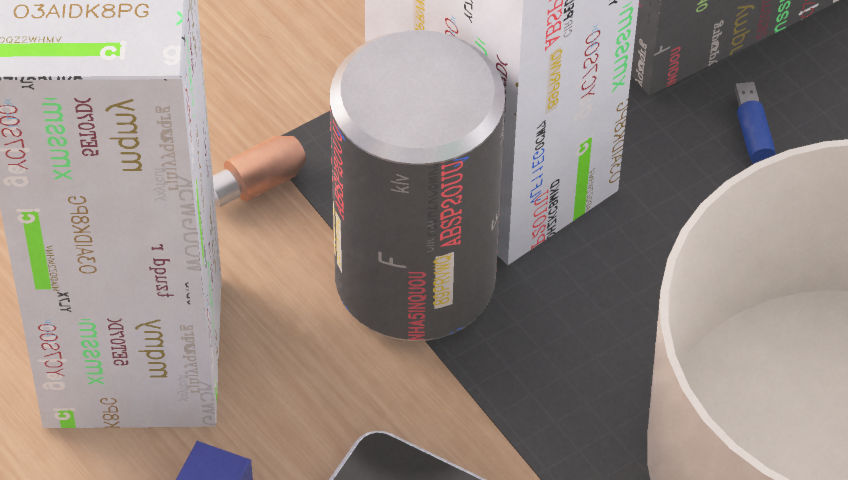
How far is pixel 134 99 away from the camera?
875 mm

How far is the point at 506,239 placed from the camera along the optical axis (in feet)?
3.512

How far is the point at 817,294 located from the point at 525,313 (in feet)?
0.393

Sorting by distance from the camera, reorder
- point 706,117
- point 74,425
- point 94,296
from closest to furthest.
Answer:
1. point 94,296
2. point 74,425
3. point 706,117

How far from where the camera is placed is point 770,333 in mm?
1059

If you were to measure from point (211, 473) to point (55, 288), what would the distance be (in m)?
0.096

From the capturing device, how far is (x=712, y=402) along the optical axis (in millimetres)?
1038

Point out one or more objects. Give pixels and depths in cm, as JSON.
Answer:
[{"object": "can", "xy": [416, 183], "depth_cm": 97.3}]

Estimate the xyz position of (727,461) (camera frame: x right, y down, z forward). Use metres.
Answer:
(0.107, 0.078, 0.924)

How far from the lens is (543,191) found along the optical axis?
106.1 centimetres

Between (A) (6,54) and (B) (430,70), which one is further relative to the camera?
(B) (430,70)

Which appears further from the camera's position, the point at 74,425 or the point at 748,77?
the point at 748,77

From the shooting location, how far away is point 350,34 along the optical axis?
1.161 meters

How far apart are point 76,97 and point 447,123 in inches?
6.23

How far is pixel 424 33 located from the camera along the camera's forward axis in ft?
3.273

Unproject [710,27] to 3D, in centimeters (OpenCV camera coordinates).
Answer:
(12.4, -9.2, 112.8)

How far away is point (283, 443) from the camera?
1.031 meters

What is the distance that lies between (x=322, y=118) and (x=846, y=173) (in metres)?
0.240
